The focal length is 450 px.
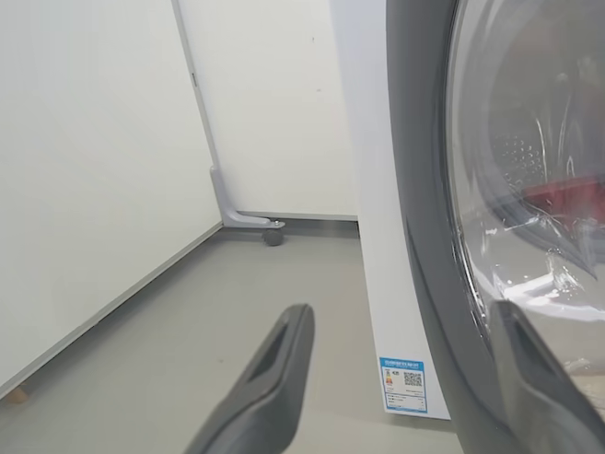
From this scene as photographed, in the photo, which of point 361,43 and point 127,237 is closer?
point 361,43

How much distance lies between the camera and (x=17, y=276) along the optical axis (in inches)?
35.90

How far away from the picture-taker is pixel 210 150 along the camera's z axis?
140.2cm

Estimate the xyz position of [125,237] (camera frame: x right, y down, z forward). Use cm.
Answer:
(-39.9, 3.0, 113.2)

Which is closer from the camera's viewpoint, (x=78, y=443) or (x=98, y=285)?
(x=78, y=443)

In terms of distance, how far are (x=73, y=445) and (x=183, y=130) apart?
806 millimetres

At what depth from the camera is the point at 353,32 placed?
45.0 centimetres

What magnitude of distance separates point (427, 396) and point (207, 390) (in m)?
0.42

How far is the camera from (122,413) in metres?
0.82

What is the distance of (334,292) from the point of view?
1076 millimetres

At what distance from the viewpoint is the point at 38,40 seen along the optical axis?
0.95m

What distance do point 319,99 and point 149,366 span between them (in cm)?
74.5

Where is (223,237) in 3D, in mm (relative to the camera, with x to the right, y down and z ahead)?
(-243, 40, 1506)

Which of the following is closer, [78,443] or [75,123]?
[78,443]

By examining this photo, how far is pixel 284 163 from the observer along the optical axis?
132.7cm

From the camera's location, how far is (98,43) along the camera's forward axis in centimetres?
106.2

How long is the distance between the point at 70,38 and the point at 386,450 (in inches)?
38.42
